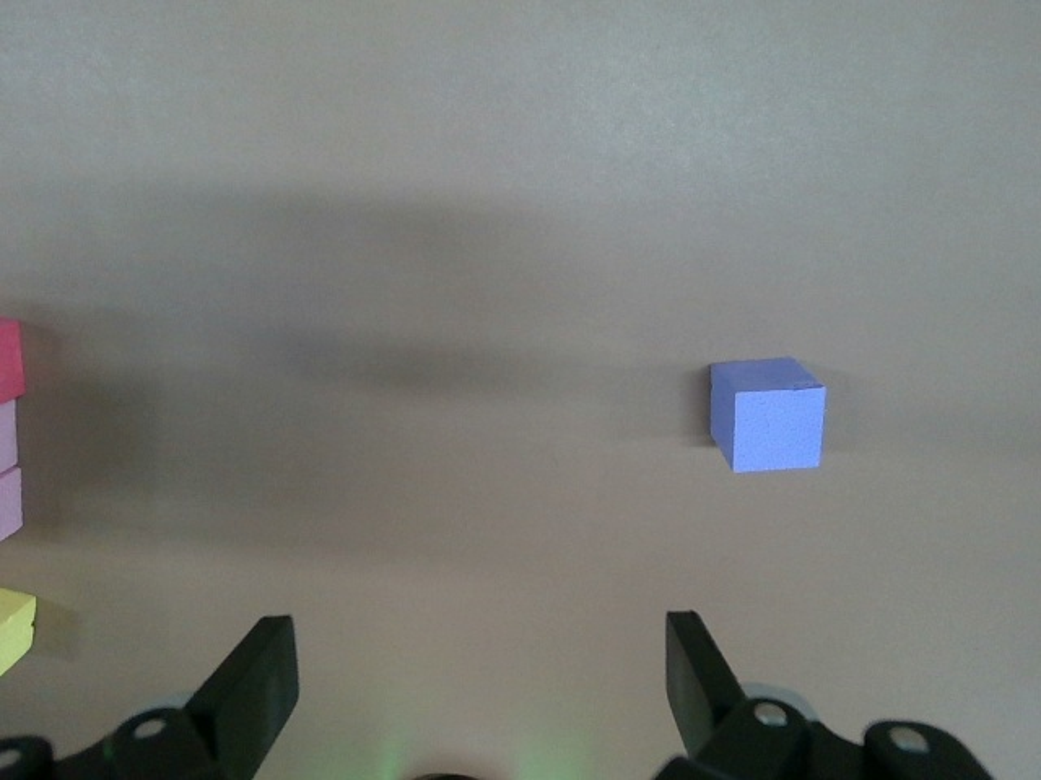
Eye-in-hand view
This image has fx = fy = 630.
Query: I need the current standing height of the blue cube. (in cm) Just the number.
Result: 5.9
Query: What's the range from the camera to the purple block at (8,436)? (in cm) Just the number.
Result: 49.1
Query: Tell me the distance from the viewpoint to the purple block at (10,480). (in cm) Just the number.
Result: 50.2
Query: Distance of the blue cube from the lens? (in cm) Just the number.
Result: 41.3
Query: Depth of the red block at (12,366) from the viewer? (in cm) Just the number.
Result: 47.0
